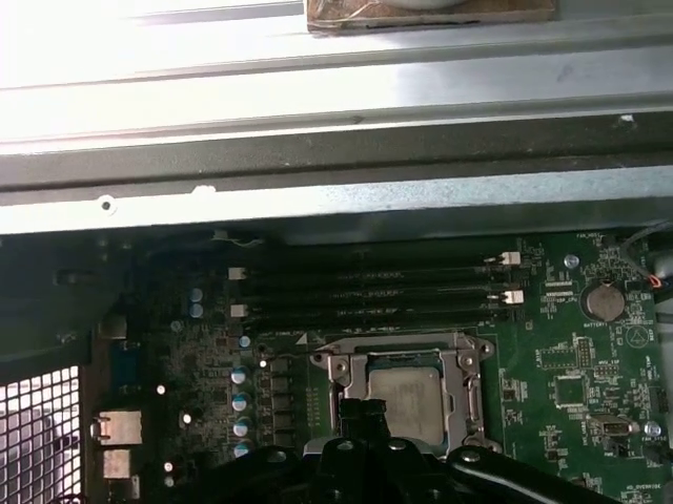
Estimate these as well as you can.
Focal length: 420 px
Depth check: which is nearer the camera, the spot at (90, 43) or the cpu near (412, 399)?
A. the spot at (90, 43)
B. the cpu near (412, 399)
B
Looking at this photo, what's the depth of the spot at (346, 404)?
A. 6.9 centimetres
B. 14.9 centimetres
B
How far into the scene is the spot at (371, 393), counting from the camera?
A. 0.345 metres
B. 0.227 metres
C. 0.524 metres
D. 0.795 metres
B
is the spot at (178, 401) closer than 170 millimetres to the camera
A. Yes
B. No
B
